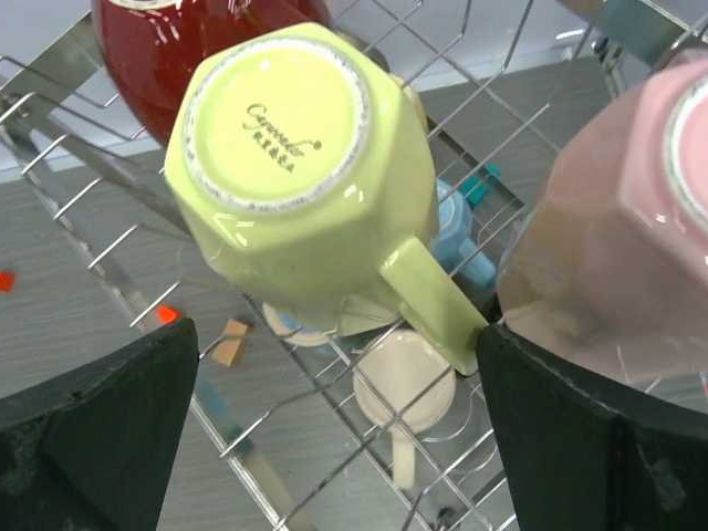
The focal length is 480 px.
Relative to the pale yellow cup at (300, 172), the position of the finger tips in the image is lower.
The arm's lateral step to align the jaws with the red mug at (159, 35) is 67 millimeters to the left.
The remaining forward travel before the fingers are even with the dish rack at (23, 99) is 137 millimeters.
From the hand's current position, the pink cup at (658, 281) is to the right.
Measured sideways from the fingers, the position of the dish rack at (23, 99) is 158 millimeters to the left.
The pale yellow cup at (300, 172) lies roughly 53 millimeters from the fingertips.
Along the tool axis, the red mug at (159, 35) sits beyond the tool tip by 104 millimeters.
